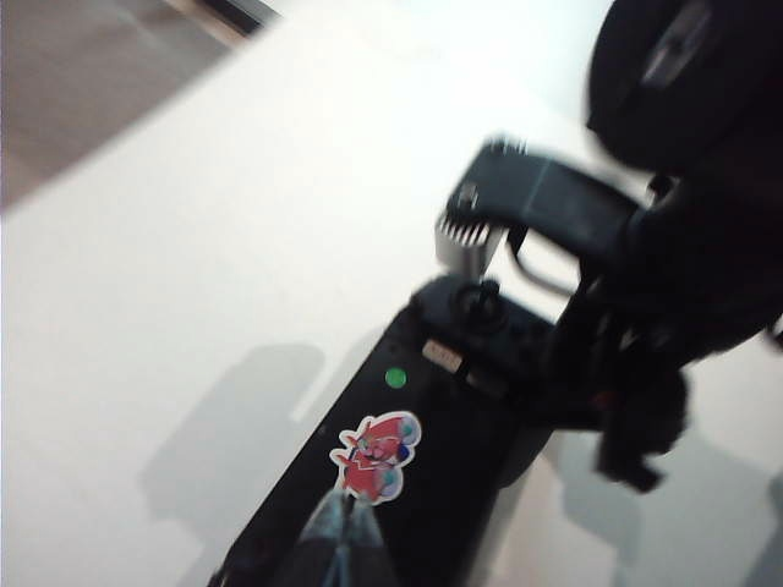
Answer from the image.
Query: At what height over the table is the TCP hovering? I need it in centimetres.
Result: 16 centimeters
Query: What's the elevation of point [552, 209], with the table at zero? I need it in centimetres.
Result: 12 centimeters
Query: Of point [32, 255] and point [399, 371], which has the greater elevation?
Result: point [399, 371]
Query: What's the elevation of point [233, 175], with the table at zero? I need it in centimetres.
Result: 0 centimeters
